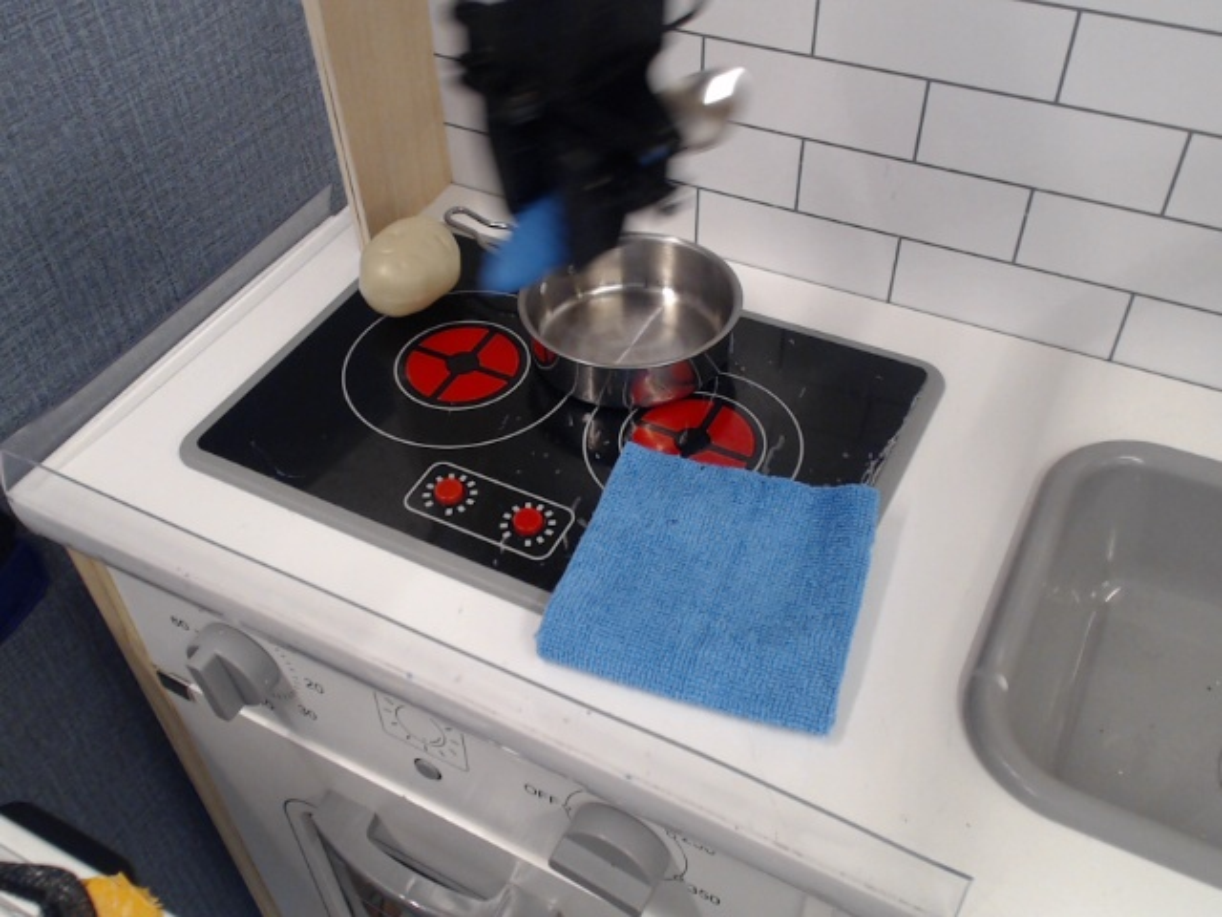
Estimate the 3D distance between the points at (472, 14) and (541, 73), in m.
0.048
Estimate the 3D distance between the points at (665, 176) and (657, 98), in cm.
2.3
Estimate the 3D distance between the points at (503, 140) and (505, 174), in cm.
1.4
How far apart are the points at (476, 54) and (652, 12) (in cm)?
6.9
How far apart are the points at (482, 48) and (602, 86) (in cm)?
4.4
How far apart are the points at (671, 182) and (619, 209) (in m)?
0.043
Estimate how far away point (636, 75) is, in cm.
35.2
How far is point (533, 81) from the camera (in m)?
0.349
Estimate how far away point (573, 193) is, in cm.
36.3
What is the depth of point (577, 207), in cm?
36.6
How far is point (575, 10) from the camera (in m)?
0.327
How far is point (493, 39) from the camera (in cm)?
36.5
